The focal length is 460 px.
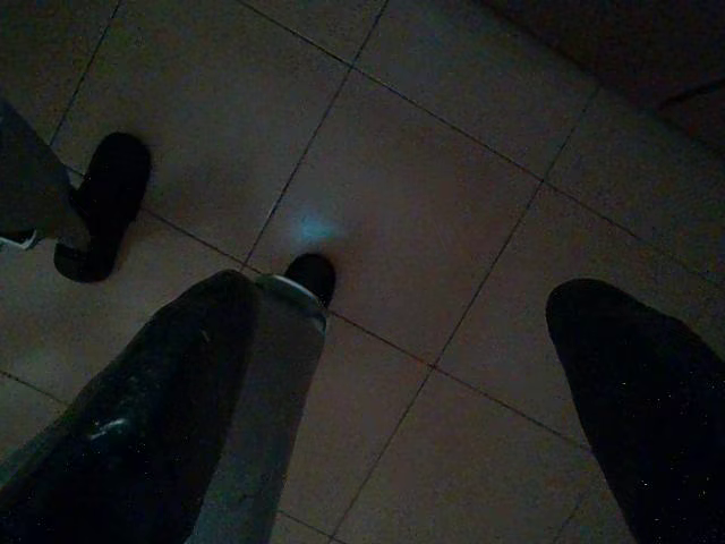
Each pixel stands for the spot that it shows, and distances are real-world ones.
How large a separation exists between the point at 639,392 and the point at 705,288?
72.8 cm

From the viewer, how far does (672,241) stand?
0.638 meters

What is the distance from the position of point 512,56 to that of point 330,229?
1.086 ft

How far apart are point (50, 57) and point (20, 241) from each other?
26.7 cm

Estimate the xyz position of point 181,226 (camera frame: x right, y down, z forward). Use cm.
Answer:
(-24.1, -5.4, 60.3)

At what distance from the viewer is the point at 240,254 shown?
23.91 inches

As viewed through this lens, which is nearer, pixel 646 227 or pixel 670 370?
pixel 670 370

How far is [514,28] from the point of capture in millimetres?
587

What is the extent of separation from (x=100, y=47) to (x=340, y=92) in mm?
308

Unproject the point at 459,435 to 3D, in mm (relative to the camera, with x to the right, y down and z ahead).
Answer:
(137, 242, 655)

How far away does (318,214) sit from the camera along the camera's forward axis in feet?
2.004

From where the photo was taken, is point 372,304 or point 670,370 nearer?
point 670,370

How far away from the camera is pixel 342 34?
23.12 inches

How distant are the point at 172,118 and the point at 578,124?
53.6cm

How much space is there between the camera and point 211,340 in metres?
0.073

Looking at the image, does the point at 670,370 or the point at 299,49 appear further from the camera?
the point at 299,49

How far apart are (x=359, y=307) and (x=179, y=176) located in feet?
0.966

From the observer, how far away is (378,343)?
63.6 cm

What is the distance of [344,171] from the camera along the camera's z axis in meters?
0.605

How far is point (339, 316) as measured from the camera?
0.629 meters

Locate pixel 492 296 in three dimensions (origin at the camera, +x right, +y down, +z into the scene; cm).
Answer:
(17.8, 4.1, 63.5)
